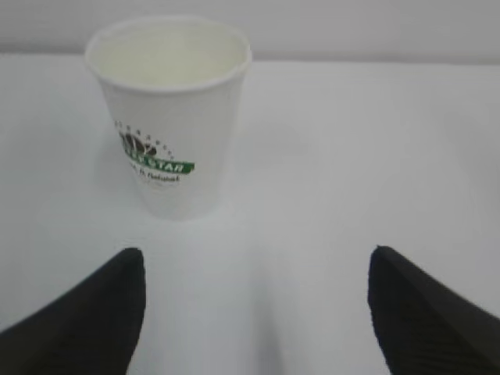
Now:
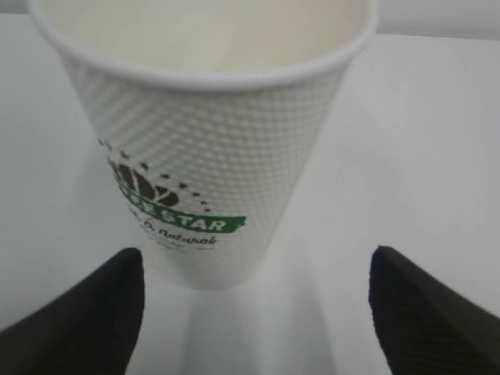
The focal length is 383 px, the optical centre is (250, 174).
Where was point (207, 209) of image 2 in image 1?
[172, 157]
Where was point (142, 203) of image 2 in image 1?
[138, 157]
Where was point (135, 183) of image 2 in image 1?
[134, 144]
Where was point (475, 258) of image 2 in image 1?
[349, 200]
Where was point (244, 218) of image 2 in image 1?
[193, 164]
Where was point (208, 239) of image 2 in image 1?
[175, 178]
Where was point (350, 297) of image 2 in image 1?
[266, 221]
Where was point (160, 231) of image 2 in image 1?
[148, 175]
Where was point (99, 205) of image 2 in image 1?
[110, 174]
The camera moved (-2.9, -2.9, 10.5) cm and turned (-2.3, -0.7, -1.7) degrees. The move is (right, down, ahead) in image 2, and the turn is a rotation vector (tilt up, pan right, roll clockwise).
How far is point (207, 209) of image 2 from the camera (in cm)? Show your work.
Match in image 1: (172, 157)
Lens distortion: small
With the camera's turn undone = (172, 157) rotated by (2.3, 0.7, 1.7) degrees = (177, 139)
Shift in y = 139 − 209 = -70 px
Pixels from centre = 139 − 174 = -35 px
Depth = (focal length × move down − pixels from centre × move ahead) ÷ shift = (383 × (-2.9) − (-35) × 10.5) ÷ (-70) = (-1110.7 − (-367.5)) ÷ (-70) = -743.2 ÷ (-70) = 10.6 cm
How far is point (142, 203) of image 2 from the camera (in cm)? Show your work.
Match in image 1: (138, 157)
Lens distortion: small
With the camera's turn undone = (138, 157) rotated by (2.3, 0.7, 1.7) degrees = (144, 138)
Shift in y = 138 − 203 = -65 px
Pixels from centre = 138 − 174 = -36 px
Depth = (focal length × move down − pixels from centre × move ahead) ÷ shift = (383 × (-2.9) − (-36) × 10.5) ÷ (-65) = (-1110.7 − (-378)) ÷ (-65) = -732.7 ÷ (-65) = 11.3 cm
